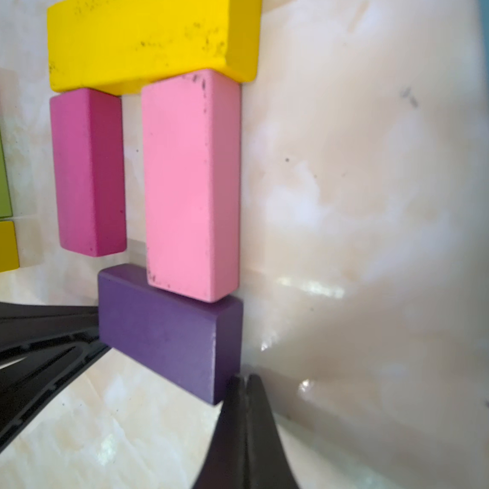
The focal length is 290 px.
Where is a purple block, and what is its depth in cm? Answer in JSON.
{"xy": [181, 335], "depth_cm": 8.8}
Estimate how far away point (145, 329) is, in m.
0.10
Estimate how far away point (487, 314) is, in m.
0.06
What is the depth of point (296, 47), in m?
0.08
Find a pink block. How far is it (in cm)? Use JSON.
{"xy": [189, 104], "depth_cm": 8.1}
